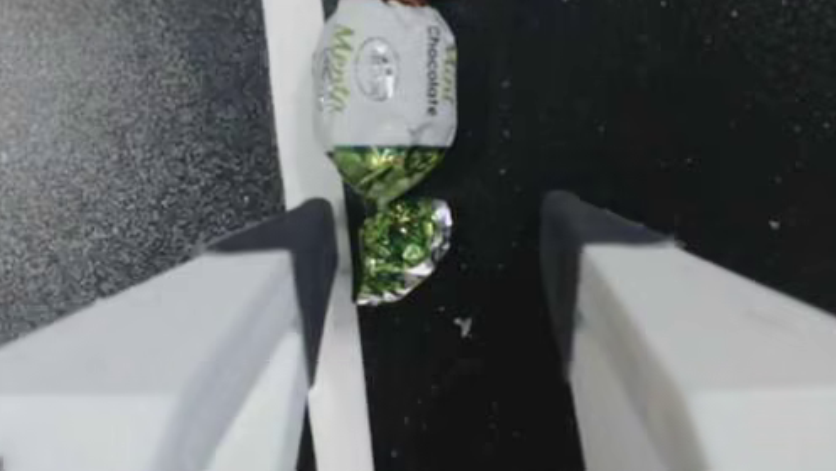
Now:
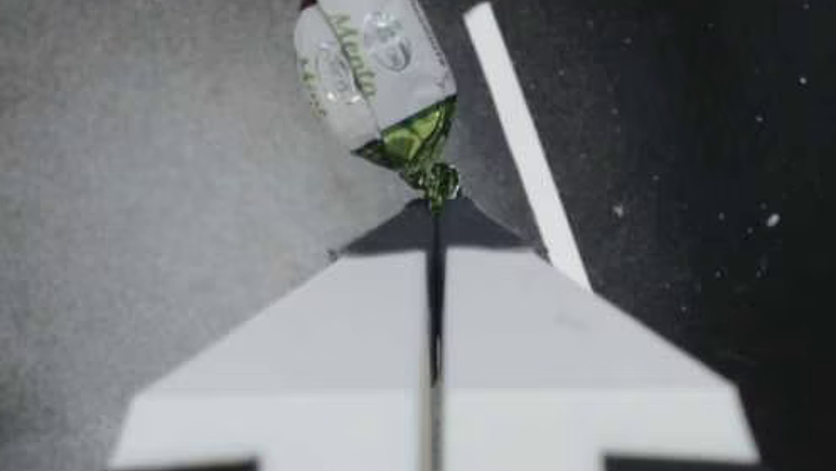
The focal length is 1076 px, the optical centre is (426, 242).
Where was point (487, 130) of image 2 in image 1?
[251, 125]
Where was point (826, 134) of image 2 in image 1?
out of view
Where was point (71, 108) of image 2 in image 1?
out of view
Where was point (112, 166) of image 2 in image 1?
out of view
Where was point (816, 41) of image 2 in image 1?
out of view
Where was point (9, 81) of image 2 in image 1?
out of view
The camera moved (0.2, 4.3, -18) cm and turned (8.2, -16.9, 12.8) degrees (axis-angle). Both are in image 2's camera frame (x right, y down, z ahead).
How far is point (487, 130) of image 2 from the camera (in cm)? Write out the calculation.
Match in image 1: (251, 125)
Lens distortion: small
Without the rotation = (251, 125) rotated by (-8.2, 16.9, -12.8) degrees = (565, 285)
Disparity in y = 285 − 130 = 155 px
Pixels from centre = 285 − 242 = 43 px
Depth = (focal length × move down − pixels from centre × move ahead) ÷ disparity = (1076 × 4.3 − 43 × (-18)) ÷ 155 = (4626.8 − (-774)) ÷ 155 = 5400.8 ÷ 155 = 34.8 cm
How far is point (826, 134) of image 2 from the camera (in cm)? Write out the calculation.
Match in image 1: out of view, so can't triangulate
Estimated depth ≈ 31.6 cm
